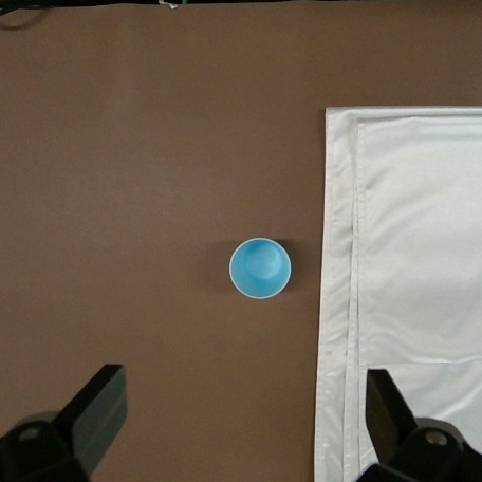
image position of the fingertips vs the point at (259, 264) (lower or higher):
lower
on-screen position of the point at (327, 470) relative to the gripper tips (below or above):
below
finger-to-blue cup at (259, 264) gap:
433 millimetres
